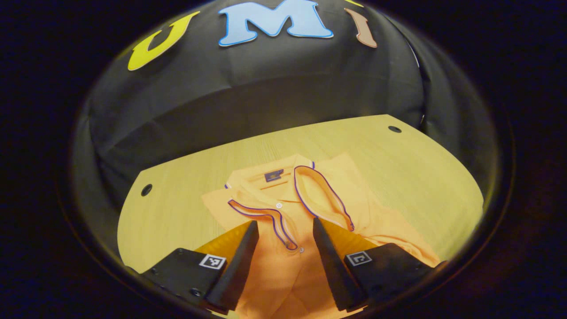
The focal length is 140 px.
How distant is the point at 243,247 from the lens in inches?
3.54

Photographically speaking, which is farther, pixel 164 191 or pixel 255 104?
pixel 255 104

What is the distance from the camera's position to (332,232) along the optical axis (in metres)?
0.113

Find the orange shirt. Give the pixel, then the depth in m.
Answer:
[283, 266], 0.133 m

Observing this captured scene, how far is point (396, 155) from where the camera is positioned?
282mm

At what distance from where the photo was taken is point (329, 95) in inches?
17.06

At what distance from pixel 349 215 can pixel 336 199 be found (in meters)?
0.033

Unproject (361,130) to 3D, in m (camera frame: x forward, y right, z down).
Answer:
(0.411, 0.260, -0.121)

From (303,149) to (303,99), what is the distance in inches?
8.17

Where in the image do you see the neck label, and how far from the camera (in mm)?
(273,175), 291 mm

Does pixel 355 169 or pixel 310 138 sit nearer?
pixel 355 169

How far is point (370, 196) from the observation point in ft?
0.639

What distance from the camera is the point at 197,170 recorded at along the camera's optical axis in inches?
13.80

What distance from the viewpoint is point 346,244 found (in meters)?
0.087

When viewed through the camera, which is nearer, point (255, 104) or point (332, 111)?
point (255, 104)

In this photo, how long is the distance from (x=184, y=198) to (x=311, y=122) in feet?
1.573

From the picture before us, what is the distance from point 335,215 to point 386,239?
8.7cm

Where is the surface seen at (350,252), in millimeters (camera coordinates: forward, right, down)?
(73, 48, 73)

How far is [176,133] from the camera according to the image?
0.389 metres
